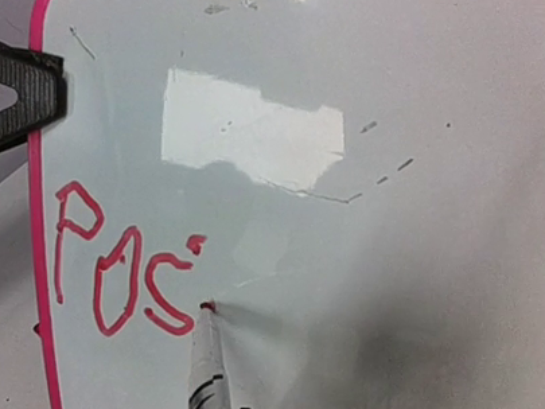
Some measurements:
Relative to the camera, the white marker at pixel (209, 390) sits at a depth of 10.3 cm.
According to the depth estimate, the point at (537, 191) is 11.6 cm from the camera.
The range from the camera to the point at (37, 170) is 14.9 cm.
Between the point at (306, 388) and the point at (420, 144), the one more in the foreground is the point at (420, 144).
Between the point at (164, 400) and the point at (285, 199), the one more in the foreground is the point at (285, 199).
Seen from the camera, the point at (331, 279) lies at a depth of 13.4 cm.
